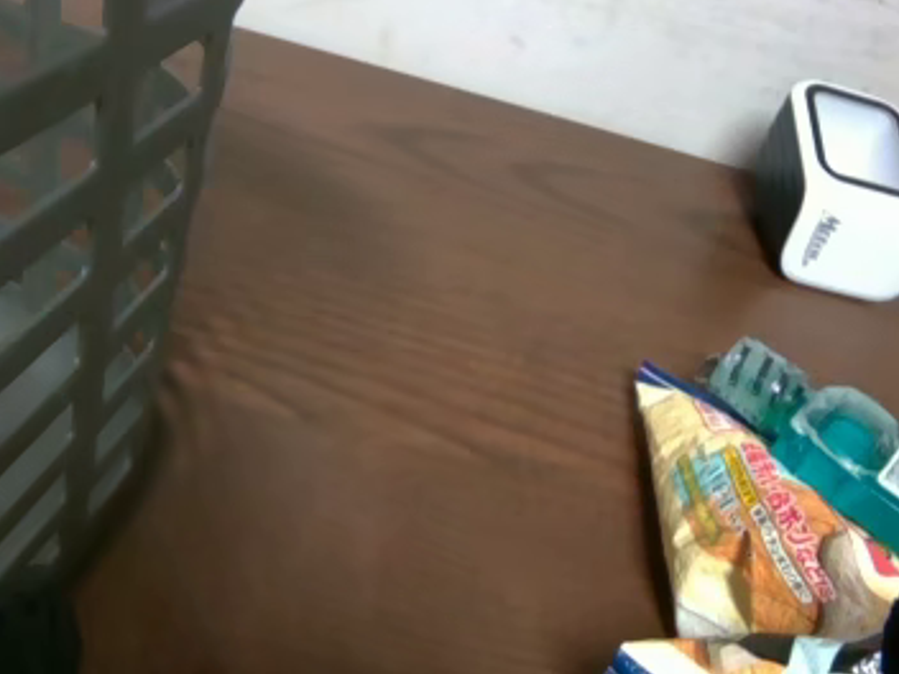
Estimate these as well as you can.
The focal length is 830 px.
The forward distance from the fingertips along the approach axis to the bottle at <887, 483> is 19.2 cm.
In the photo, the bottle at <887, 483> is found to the right of the gripper.
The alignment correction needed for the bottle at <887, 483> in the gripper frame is 16.0 cm right and 12.6 cm down.
